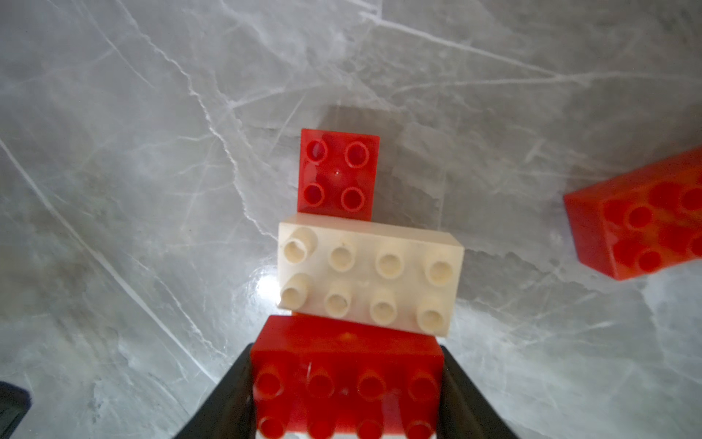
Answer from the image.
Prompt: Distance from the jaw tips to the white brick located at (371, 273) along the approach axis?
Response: 0.006 meters

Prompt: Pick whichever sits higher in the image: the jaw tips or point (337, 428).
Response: the jaw tips

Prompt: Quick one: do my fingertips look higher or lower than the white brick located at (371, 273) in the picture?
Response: lower

